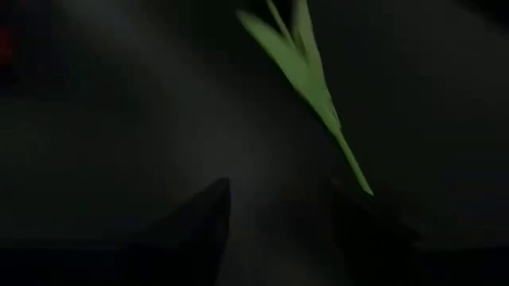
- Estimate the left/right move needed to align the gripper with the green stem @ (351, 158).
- 5.1 centimeters to the right
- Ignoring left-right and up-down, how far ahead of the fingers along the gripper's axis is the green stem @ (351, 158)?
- 5.9 centimeters
